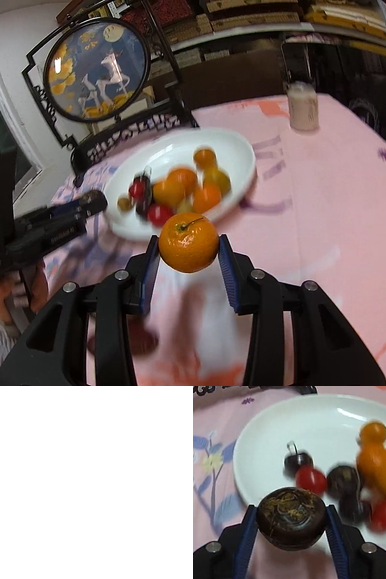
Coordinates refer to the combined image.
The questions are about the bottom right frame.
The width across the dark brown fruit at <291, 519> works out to 39 mm.
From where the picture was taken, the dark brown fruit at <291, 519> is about 103 mm away.
